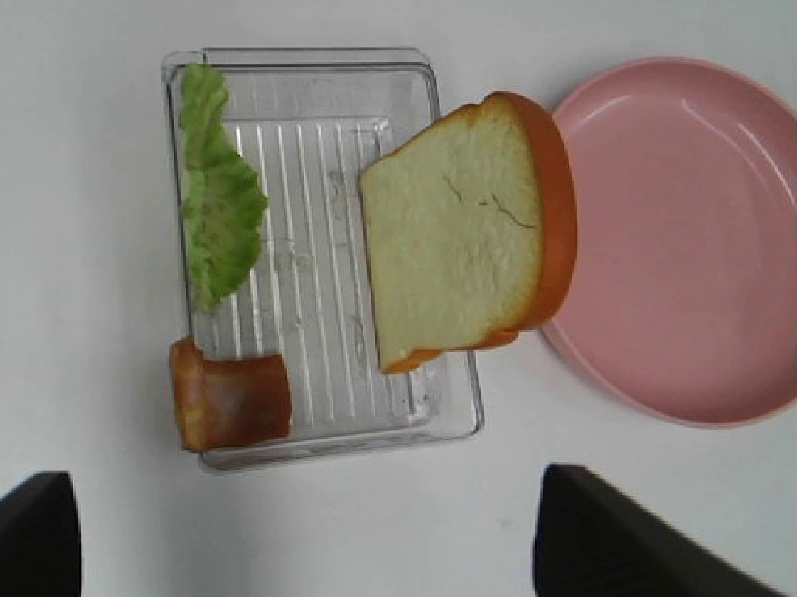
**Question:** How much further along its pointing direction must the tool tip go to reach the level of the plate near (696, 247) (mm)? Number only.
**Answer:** 327

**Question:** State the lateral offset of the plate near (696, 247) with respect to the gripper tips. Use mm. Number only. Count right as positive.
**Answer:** 231

